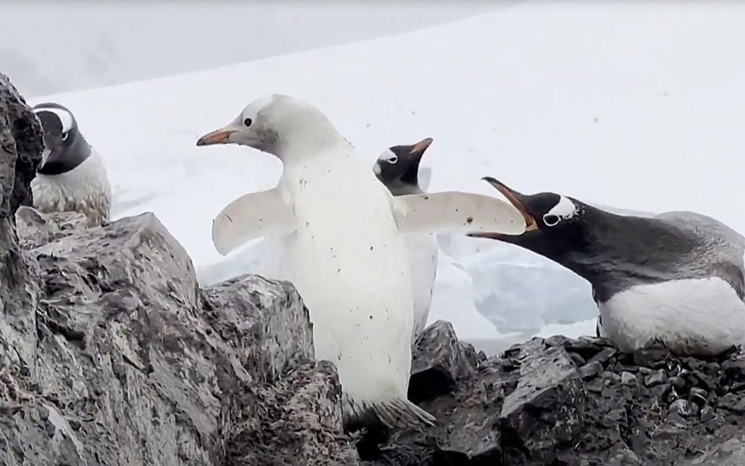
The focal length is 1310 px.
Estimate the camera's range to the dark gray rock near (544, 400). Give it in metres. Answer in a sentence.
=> The photo places the dark gray rock near (544, 400) at a depth of 2.16 m.
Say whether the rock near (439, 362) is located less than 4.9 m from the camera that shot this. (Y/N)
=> Y
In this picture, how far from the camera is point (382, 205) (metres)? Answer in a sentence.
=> Seen from the camera, point (382, 205) lies at a depth of 2.50 m.
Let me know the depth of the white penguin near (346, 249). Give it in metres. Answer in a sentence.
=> In camera coordinates, the white penguin near (346, 249) has a depth of 2.38 m.
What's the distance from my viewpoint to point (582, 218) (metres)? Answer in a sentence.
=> The depth of point (582, 218) is 2.76 m.
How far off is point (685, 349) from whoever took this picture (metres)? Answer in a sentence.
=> From where the picture was taken, point (685, 349) is about 2.57 m away.
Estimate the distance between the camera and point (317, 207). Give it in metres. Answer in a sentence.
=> In this image, the depth of point (317, 207) is roughly 2.45 m.
